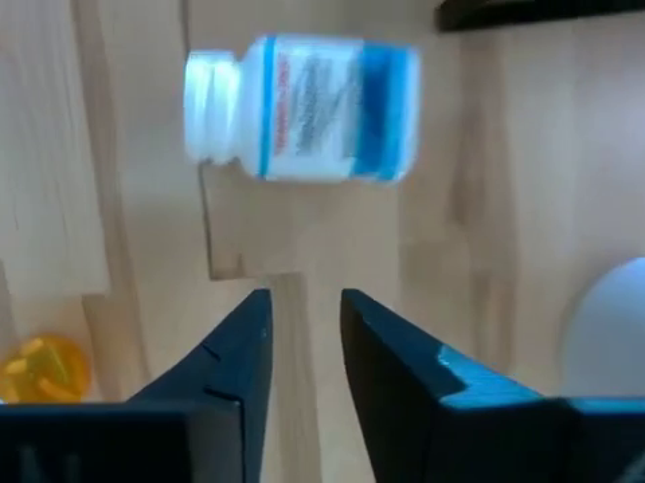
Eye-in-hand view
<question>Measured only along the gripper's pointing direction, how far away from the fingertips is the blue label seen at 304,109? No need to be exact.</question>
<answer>about 5 centimeters</answer>
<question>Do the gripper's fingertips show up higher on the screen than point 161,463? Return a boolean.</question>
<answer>true</answer>
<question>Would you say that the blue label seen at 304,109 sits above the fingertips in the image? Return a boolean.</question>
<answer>true</answer>
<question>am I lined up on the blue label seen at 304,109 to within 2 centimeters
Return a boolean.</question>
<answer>false</answer>
